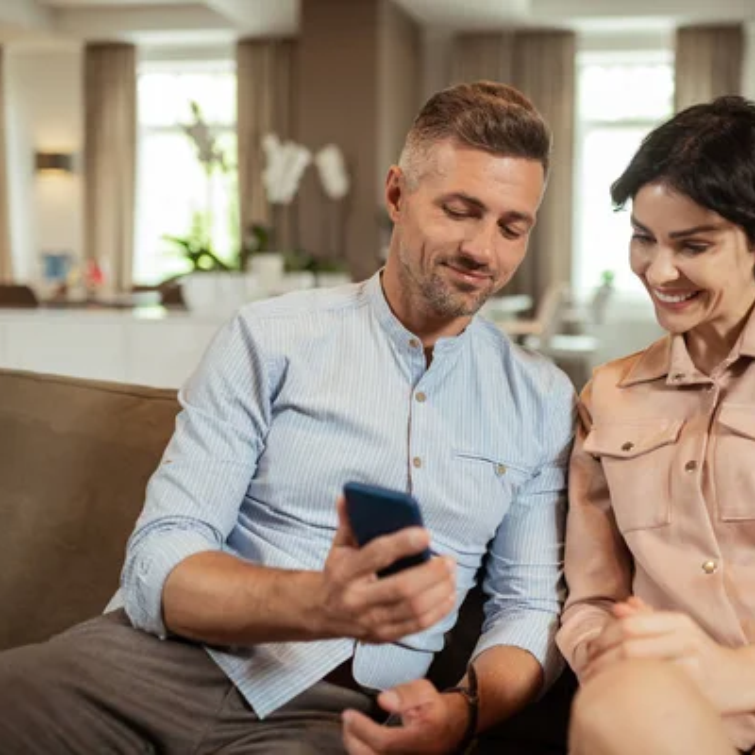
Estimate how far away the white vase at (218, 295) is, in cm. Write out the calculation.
Edges: (181, 292), (249, 292)
Physical size ≈ 24.1 cm
Size in the image = 249 − 181 = 68 px
Focal length ≈ 1040 px
Depth = focal length × physical size / size in the image = 1040 × 24.1 / 68 = 368.6 cm
